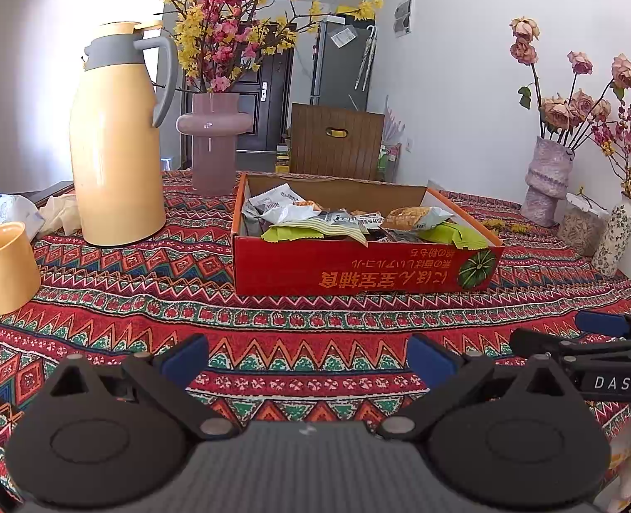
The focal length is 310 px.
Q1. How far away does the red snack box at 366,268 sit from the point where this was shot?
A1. It's 31.4 cm away.

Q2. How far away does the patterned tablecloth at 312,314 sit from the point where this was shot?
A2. It's 30.0 cm away.

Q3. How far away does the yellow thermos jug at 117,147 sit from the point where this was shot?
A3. It's 31.2 cm away.

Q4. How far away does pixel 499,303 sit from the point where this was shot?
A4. It's 34.9 cm away.

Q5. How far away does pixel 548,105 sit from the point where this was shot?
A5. It's 48.4 cm away.

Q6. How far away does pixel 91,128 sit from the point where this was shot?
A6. It's 28.6 cm away.

